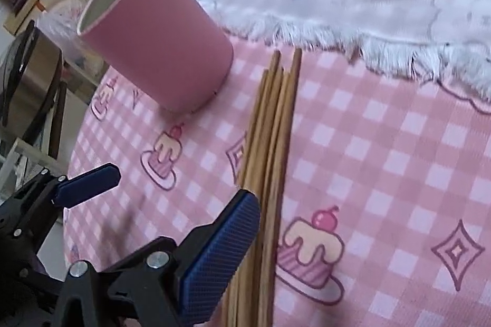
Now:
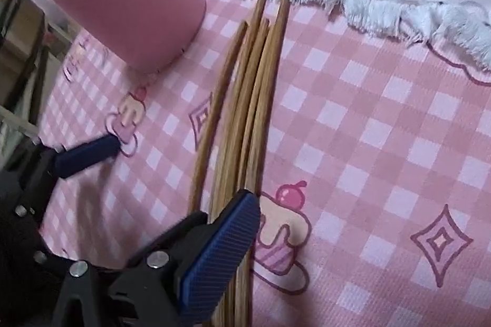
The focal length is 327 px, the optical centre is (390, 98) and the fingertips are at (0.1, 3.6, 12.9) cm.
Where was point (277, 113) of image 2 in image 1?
[308, 148]
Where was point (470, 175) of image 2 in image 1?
[480, 193]
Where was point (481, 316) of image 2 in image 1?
out of view
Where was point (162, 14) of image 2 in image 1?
[194, 61]
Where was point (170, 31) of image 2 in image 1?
[201, 75]
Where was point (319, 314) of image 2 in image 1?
[353, 320]
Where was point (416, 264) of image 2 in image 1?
[437, 272]
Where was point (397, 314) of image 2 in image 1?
[422, 316]
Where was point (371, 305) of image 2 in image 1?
[399, 310]
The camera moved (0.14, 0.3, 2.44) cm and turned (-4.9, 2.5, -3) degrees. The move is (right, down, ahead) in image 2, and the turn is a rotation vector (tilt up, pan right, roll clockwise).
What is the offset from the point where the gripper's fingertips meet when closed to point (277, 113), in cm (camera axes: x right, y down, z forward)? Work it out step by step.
In image 1: (308, 148)
Lens distortion: too large to triangulate
Estimated depth ≈ 16.2 cm
Right of the camera ≈ -5.9 cm
Down from the camera ≈ 0.8 cm
Offset = (right, down, depth) - fingertips = (-5.9, 0.8, 16.2) - (0.1, 3.6, 12.9) = (-6.0, -2.8, 3.3) cm
Between the fingers? no
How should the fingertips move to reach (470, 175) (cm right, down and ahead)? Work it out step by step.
In image 1: (480, 193)
Lens distortion: too large to triangulate
Estimated depth ≈ 13.8 cm
Right of the camera ≈ 3.5 cm
Down from the camera ≈ 3.4 cm
Offset = (right, down, depth) - fingertips = (3.5, 3.4, 13.8) - (0.1, 3.6, 12.9) = (3.4, -0.2, 0.9) cm
Between the fingers? maybe
